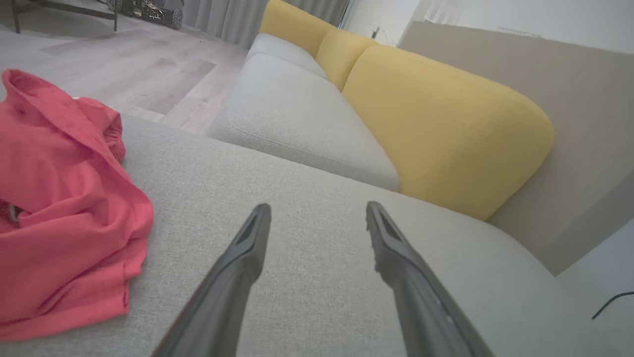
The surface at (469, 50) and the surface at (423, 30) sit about 19.9 in from each other.
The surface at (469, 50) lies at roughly 42.9 in from the camera.
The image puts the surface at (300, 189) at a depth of 15.2 in.
